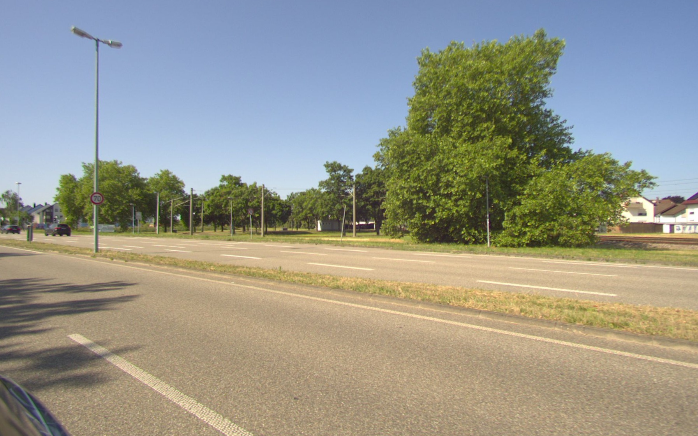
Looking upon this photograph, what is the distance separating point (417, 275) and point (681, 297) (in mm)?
6083

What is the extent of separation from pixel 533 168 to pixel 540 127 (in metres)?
3.43

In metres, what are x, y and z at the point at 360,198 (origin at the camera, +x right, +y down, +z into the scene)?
(2.00, -3.26, 66.43)

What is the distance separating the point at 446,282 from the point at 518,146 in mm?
21558

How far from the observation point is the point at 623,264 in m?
16.1

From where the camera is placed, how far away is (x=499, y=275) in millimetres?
12028

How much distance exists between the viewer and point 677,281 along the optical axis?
10.6 metres

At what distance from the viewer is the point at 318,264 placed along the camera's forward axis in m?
15.2

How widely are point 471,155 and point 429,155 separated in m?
3.01

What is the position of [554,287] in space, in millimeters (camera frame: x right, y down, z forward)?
(4994, 1654, 9557)

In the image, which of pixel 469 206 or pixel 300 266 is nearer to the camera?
pixel 300 266

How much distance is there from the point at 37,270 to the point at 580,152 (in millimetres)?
36825

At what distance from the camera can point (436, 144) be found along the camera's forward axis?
90.2ft

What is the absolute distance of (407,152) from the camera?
28524 millimetres

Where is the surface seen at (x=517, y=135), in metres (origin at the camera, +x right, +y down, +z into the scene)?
(13.38, -6.38, 30.94)

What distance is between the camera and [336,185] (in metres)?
63.5

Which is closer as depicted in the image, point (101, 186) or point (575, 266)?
point (575, 266)

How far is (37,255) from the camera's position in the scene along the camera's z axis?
1875 centimetres

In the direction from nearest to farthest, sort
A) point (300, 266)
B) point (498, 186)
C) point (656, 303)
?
point (656, 303) → point (300, 266) → point (498, 186)

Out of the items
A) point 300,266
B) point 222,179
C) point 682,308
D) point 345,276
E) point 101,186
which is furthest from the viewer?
point 101,186

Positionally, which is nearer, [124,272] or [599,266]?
[124,272]

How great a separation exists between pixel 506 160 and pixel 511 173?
181 centimetres

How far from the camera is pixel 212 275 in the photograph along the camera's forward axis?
33.8 feet
